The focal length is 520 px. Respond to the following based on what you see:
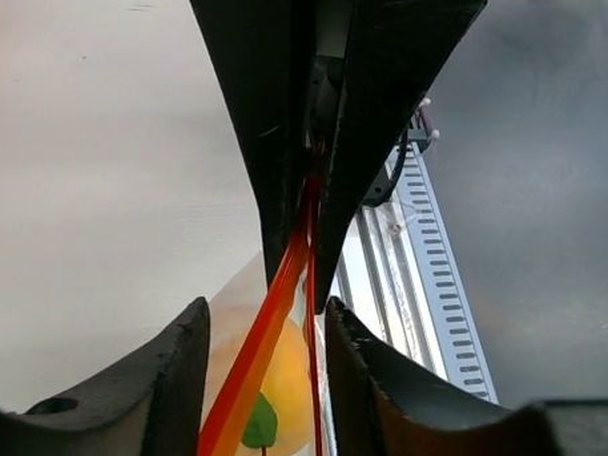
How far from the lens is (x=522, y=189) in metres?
0.565

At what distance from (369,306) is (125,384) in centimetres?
38.2

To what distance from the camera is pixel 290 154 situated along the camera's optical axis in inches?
5.04

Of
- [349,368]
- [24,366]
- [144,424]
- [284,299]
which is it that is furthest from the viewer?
[24,366]

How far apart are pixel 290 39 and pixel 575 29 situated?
77.4 centimetres

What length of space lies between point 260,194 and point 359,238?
35.6 cm

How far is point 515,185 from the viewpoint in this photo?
1.856ft

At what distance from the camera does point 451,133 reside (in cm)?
58.5

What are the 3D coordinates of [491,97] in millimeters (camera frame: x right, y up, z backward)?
(220, 153, -631)

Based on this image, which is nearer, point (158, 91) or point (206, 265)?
point (206, 265)

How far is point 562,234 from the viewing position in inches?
21.44

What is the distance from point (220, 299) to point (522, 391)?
0.876ft

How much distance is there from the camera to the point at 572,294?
508mm

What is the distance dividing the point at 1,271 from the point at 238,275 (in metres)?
0.191

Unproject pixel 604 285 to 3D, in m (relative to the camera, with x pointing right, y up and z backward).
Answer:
(0.294, -0.057, -0.523)

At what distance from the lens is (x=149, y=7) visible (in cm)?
59.0

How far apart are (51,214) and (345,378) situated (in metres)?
0.399

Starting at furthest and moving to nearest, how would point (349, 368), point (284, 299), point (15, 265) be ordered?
point (15, 265) → point (284, 299) → point (349, 368)

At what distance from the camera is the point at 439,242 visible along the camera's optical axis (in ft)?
1.659

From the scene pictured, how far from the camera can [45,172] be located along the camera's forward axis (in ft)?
1.484

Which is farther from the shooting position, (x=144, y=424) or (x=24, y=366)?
(x=24, y=366)

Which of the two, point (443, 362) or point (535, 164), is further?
point (535, 164)

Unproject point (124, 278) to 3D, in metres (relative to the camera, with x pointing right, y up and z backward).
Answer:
(-0.148, -0.042, -0.418)
